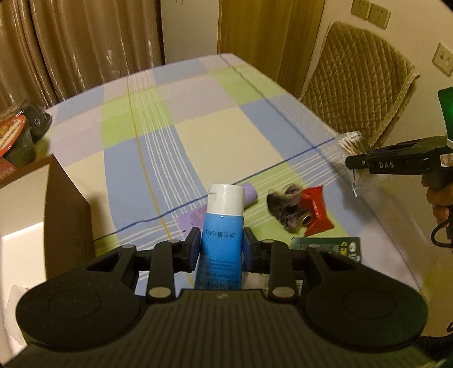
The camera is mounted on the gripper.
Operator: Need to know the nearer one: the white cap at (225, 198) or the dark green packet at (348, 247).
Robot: the white cap
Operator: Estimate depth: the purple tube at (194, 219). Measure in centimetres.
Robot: The camera is 26.8 cm from the purple tube at (194, 219).
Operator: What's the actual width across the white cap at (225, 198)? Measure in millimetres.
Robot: Approximately 25 mm.
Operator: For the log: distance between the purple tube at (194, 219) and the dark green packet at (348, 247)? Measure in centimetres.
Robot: The distance is about 20.4 cm.
